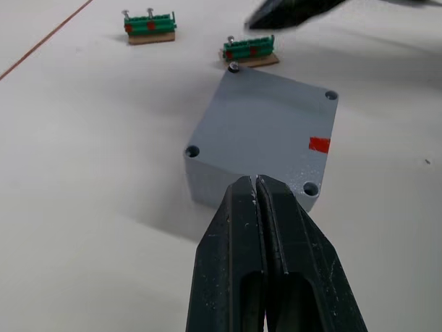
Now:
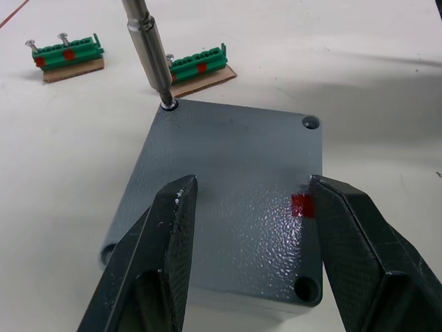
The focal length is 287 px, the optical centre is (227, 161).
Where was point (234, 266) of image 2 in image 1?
[265, 167]
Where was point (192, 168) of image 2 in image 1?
[247, 111]
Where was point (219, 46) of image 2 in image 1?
[269, 36]
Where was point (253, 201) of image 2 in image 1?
[282, 135]
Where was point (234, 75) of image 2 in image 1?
[277, 60]
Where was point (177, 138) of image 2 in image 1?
[237, 90]
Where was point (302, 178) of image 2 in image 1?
[316, 127]
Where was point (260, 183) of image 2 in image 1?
[288, 125]
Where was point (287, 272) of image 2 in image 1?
[297, 177]
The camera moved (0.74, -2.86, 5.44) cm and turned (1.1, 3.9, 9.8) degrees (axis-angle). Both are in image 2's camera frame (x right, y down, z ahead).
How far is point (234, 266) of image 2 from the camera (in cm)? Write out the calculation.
Same point in image 1: (265, 167)
Lens distortion: small
Without the rotation = (265, 167) rotated by (-1.1, -3.9, -9.8) degrees = (246, 168)
Parallax in y = 168 − 266 = -98 px
Pixels from centre = 168 − 161 = 7 px
Depth = (focal length × move down − pixels from centre × move ahead) / parallax = (287 × (-2.86) − 7 × 5.44) / (-98) = (-820.82 − 38.08) / (-98) = -858.9 / (-98) = 8.8 cm
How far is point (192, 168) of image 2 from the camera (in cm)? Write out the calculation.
Same point in image 1: (247, 111)
Lens distortion: small
Without the rotation = (247, 111) rotated by (-1.1, -3.9, -9.8) degrees = (219, 116)
Parallax in y = 116 − 168 = -52 px
Pixels from centre = 116 − 161 = -45 px
Depth = (focal length × move down − pixels from centre × move ahead) / parallax = (287 × (-2.86) − (-45) × 5.44) / (-52) = (-820.82 − (-244.8)) / (-52) = -576.02 / (-52) = 11.1 cm
